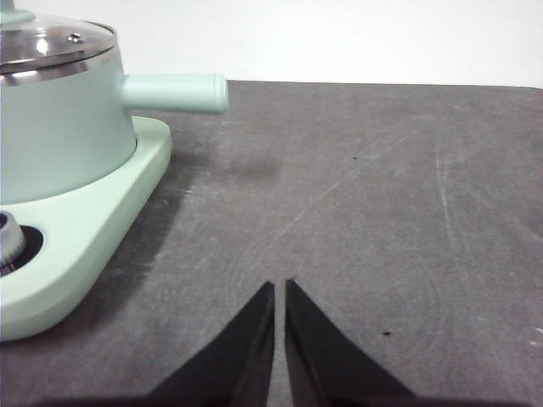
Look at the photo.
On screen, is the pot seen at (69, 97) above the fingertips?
Yes.
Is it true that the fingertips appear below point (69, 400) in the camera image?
No.
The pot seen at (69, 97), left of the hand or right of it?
To grasp the pot seen at (69, 97), the jaws have to slide left.
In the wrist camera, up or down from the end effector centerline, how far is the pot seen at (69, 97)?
In the wrist camera image, the vertical offset of the pot seen at (69, 97) from the gripper's pointing line is 45mm up.
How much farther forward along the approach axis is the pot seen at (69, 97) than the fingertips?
To be level with the pot seen at (69, 97), the gripper must still advance 163mm.
